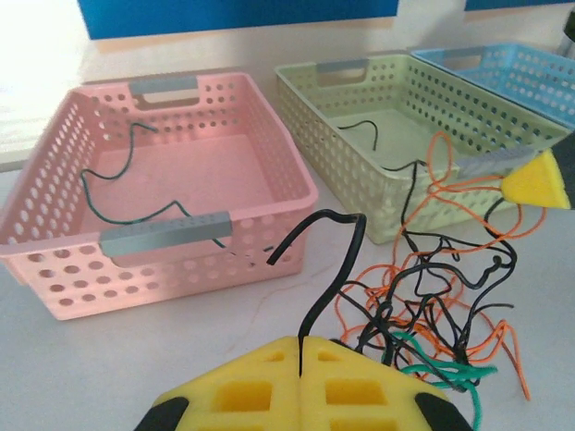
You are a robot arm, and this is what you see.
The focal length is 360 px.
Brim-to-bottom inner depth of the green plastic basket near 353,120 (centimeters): 7.8
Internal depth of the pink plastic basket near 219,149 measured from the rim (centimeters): 8.0
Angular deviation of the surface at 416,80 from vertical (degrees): 5
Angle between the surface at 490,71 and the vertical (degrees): 3
